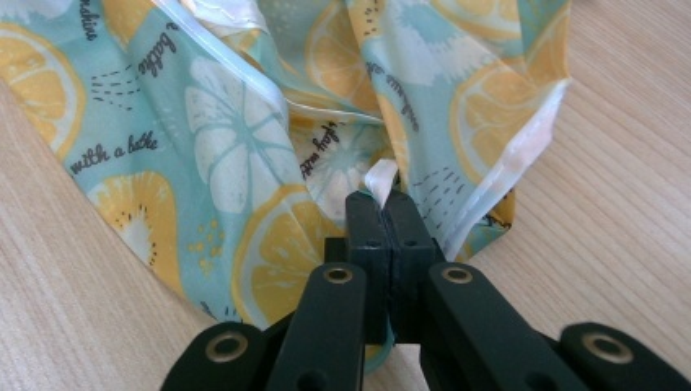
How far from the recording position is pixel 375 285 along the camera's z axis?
0.08 metres

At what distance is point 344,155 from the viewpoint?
118 millimetres

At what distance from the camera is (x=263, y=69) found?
11.8cm

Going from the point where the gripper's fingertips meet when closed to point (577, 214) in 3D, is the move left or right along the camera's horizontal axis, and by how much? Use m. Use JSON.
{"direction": "right", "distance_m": 0.073}

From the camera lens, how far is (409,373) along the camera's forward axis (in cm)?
8.8

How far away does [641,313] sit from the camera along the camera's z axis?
112 millimetres

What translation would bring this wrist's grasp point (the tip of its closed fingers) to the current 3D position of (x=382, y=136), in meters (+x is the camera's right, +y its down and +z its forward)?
(0.004, -0.027, 0.009)

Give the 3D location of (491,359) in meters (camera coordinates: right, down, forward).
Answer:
(0.020, 0.023, 0.049)

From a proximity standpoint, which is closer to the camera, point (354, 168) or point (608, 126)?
point (354, 168)

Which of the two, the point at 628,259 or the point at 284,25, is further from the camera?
the point at 284,25

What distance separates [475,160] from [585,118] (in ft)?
0.23

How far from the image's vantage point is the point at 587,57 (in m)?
0.15

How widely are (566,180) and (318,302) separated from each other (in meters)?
0.11

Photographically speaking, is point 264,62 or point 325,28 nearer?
point 264,62

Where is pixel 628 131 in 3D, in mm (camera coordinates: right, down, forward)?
(112, -25, 139)

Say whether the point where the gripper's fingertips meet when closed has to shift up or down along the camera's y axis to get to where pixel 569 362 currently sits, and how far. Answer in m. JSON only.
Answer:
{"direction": "down", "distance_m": 0.019}

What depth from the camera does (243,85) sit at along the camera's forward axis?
4.16 inches

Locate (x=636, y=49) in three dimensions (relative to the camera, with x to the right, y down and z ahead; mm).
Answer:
(130, -65, 157)

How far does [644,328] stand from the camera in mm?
111

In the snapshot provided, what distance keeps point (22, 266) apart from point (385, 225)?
11.1 centimetres

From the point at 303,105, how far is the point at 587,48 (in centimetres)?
13.0

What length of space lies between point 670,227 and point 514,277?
0.206ft

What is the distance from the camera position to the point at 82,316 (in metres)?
0.10

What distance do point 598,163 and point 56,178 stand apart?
18.9 centimetres

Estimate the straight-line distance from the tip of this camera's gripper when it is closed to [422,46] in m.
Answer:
0.06
